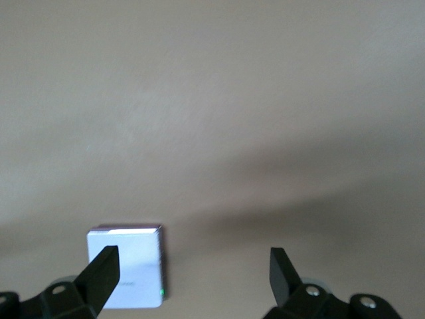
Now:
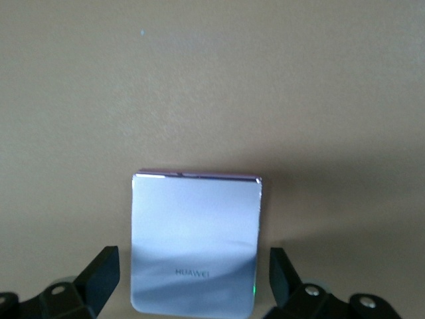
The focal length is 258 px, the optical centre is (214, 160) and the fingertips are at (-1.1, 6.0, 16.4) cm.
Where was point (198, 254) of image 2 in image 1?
[128, 273]
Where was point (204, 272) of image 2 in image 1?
[132, 283]
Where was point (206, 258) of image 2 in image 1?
[133, 275]
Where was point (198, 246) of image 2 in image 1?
[127, 269]
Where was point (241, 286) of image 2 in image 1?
[153, 289]
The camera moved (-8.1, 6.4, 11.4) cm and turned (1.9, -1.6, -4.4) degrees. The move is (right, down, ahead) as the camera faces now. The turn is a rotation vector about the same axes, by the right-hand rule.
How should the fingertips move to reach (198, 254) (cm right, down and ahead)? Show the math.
Same point in image 1: (128, 273)
Lens distortion: small
Without the rotation = (128, 273) rotated by (-1.9, 1.6, 4.4) degrees = (126, 275)
Disparity in x = 126 - 198 = -72 px
Pixels from centre = 126 - 214 = -88 px
Depth = (focal length × move right - pixels from centre × move ahead) / disparity = (258 × (-8.1) - (-88) × 11.4) / (-72) = (-2089.8 - (-1003.2)) / (-72) = -1086.6 / (-72) = 15.1 cm
Right of the camera = (x - centre x) × depth / focal length = (198 - 214) × 15.1 / 258 = -0.9 cm
Down from the camera = (y - centre y) × depth / focal length = (254 - 160) × 15.1 / 258 = 5.5 cm
From the fingertips = (right, down, depth) - fingertips = (-0.9, 5.5, 15.1) - (-1.1, 6.0, 16.4) = (0.2, -0.5, -1.3) cm
If I closed now, would that point be between the fingertips? yes
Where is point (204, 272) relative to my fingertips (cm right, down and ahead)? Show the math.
Same point in image 1: (132, 283)
Lens distortion: small
Without the rotation = (132, 283) rotated by (-1.9, 1.6, 4.4) degrees = (129, 286)
Disparity in x = 129 - 204 = -75 px
Pixels from centre = 129 - 214 = -85 px
Depth = (focal length × move right - pixels from centre × move ahead) / disparity = (258 × (-8.1) - (-85) × 11.4) / (-75) = (-2089.8 - (-969)) / (-75) = -1120.8 / (-75) = 14.9 cm
Right of the camera = (x - centre x) × depth / focal length = (204 - 214) × 14.9 / 258 = -0.6 cm
Down from the camera = (y - centre y) × depth / focal length = (272 - 160) × 14.9 / 258 = 6.5 cm
From the fingertips = (right, down, depth) - fingertips = (-0.6, 6.5, 14.9) - (-1.1, 6.0, 16.4) = (0.5, 0.5, -1.5) cm
If I closed now, would that point be between the fingertips? yes
